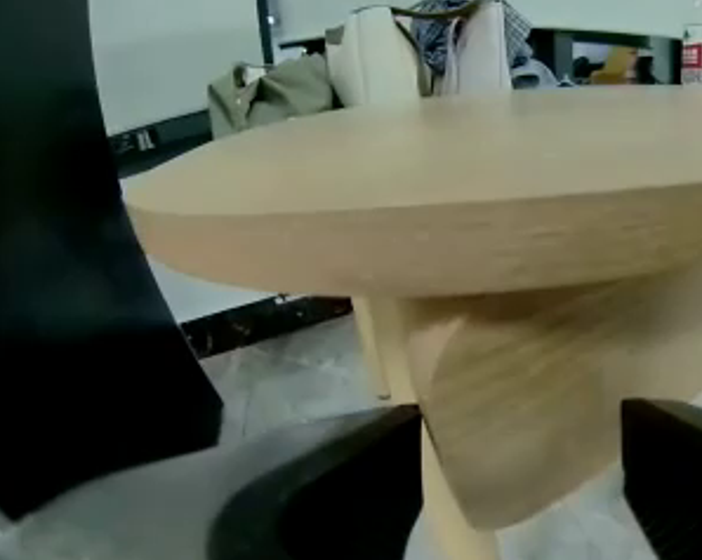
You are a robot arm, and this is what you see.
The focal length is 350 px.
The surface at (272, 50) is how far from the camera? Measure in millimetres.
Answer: ~862 mm
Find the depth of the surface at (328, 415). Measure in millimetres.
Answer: ~628 mm
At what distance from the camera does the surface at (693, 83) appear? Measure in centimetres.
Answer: ~38.1 cm
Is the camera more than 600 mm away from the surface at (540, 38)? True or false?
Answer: true
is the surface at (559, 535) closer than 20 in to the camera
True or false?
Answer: true
